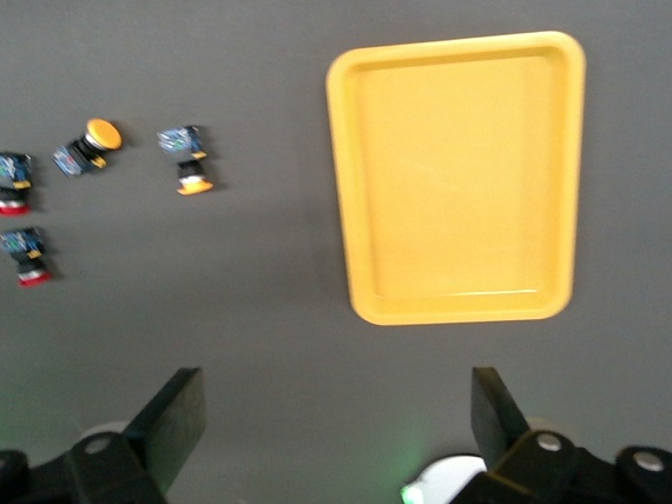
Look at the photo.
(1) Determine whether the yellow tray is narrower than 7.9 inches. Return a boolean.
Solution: False
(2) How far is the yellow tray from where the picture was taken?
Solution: 21.1 inches.
